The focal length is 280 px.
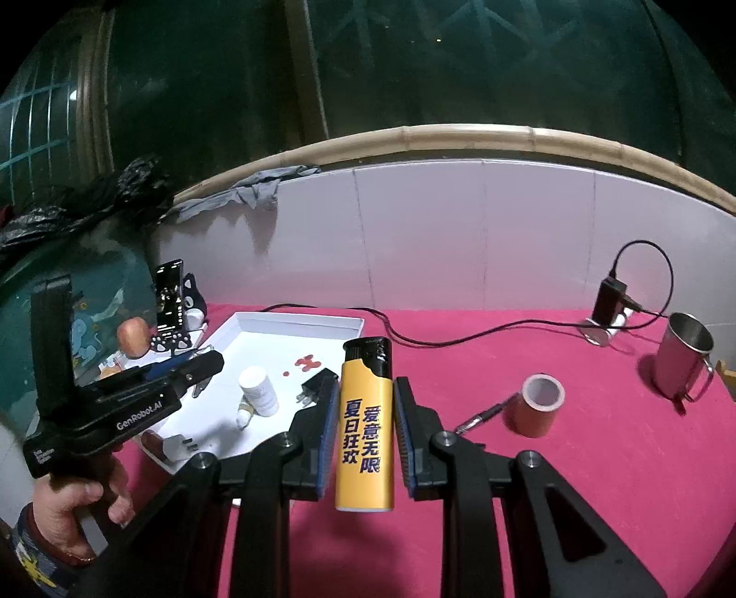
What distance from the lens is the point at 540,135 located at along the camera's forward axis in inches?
12.70

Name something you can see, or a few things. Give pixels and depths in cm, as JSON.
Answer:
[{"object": "black cap", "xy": [375, 352], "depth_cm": 12.6}, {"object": "shallow white cardboard tray", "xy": [299, 317], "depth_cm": 45.4}]

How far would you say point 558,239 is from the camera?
0.365m

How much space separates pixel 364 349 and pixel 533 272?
0.398m

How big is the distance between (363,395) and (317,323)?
34.3 centimetres

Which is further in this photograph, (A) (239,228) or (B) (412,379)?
(A) (239,228)

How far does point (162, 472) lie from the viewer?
241 millimetres

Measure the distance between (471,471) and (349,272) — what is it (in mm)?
447

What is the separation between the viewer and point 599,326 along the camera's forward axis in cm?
31.5

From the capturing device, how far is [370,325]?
47.1 cm

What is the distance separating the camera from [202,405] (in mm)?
345

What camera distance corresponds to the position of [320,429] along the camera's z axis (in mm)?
84

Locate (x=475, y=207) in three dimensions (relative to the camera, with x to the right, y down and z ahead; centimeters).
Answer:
(16.5, -15.4, 38.2)

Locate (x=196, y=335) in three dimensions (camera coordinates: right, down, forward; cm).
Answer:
(-34.0, 5.0, 49.6)

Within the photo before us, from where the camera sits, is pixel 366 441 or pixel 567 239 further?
pixel 567 239

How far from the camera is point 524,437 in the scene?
245 mm

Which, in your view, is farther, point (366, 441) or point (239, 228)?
point (239, 228)

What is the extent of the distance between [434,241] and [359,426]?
372mm
